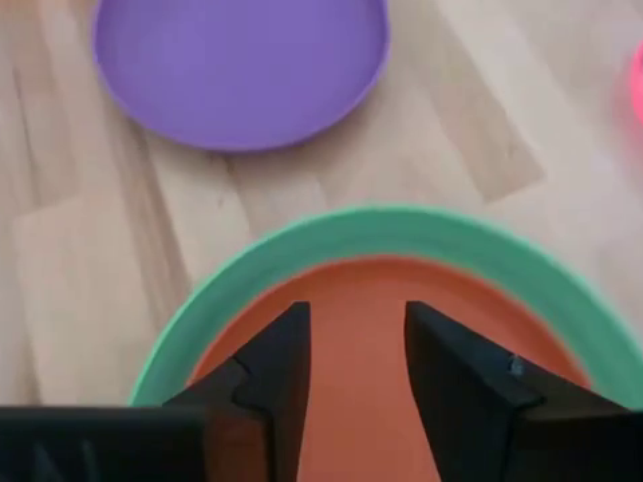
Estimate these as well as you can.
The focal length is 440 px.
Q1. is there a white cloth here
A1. no

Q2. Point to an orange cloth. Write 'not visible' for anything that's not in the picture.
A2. not visible

Q3. At which pixel can you see an orange-red plate, and how far away, in centimetres? Write 'not visible' for anything that's not in the picture.
A3. (352, 287), 24 centimeters

